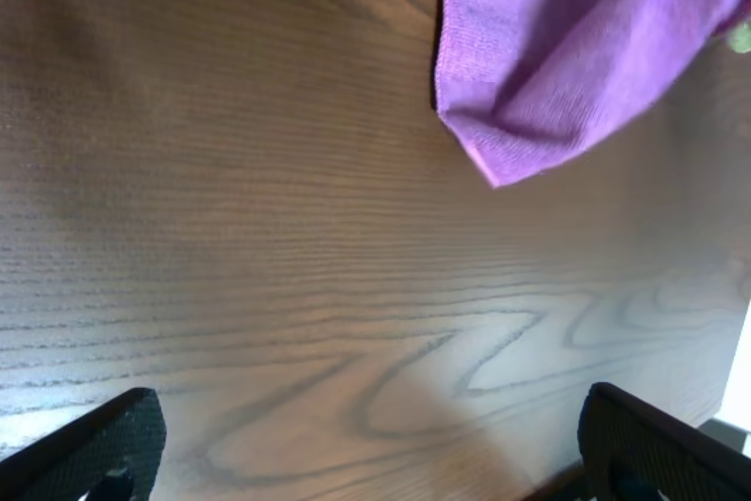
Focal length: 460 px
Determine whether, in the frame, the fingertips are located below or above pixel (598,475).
In the frame, the fingertips are above pixel (598,475).
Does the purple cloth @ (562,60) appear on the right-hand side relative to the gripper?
Yes.
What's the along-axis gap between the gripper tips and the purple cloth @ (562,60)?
I'd say 23.3 centimeters.
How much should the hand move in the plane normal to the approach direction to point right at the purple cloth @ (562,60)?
It's 12.3 centimeters to the right and 5.2 centimeters up.
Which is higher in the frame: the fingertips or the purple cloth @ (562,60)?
The purple cloth @ (562,60) is higher in the frame.
